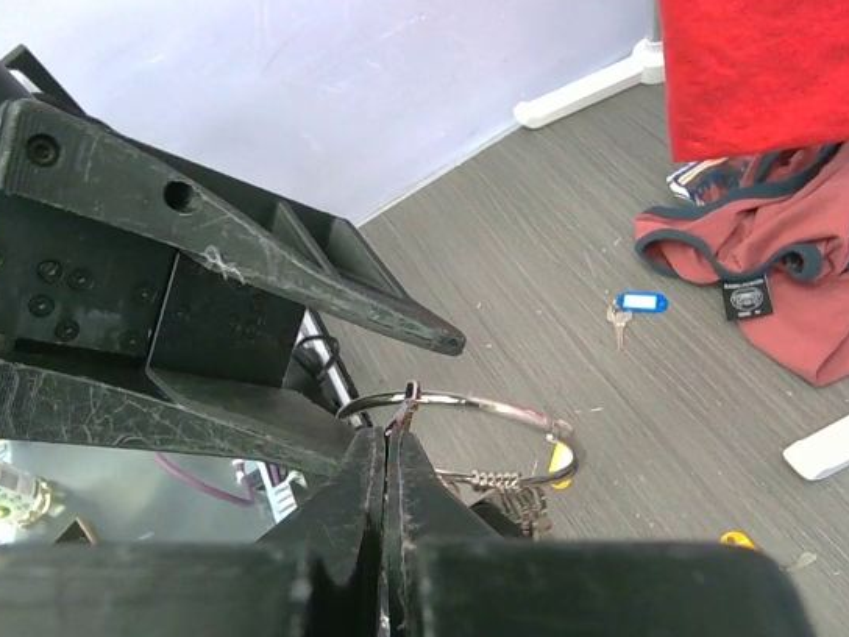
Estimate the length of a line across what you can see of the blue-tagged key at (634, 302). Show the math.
Real span ≈ 4.8 cm
Edge pixels: (617, 302), (667, 302)
Apparent span = 667 - 617 = 50 px
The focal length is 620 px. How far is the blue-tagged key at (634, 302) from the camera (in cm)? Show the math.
Distance = focal length · real span / apparent span = 620 · 4.8 / 50 = 59.5 cm
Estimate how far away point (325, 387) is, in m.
0.702
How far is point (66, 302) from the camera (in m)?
0.165
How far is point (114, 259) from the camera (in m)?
0.169
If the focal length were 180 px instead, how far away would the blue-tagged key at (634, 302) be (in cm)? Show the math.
Distance = focal length · real span / apparent span = 180 · 4.8 / 50 = 17.3 cm
